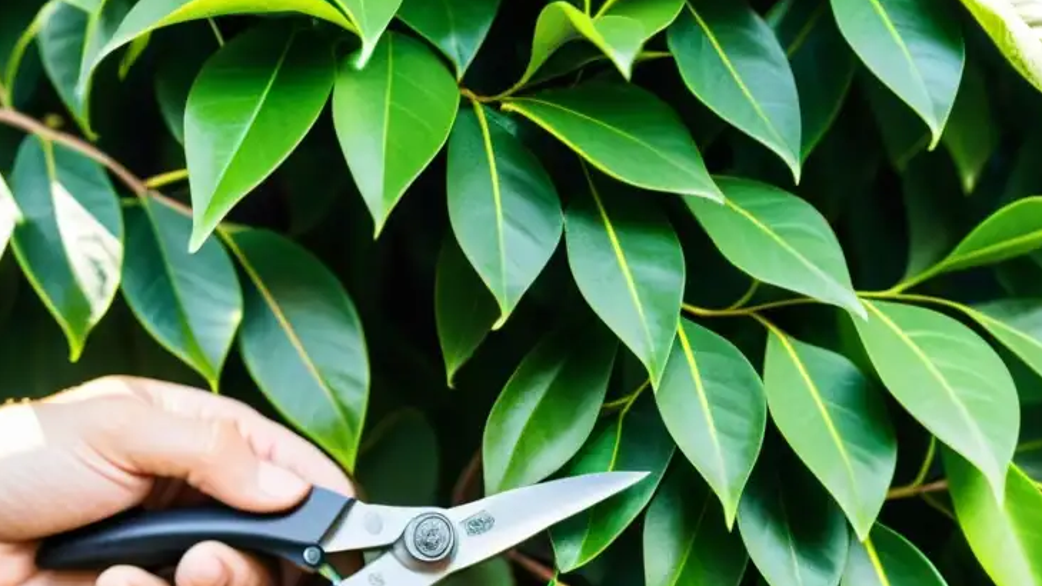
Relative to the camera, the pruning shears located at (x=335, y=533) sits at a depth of 634mm.
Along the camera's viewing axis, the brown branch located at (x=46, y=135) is 648mm out.
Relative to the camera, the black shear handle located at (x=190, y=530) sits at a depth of 633mm.
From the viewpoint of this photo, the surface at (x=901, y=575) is 607mm away.
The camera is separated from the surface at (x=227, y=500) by 630mm.
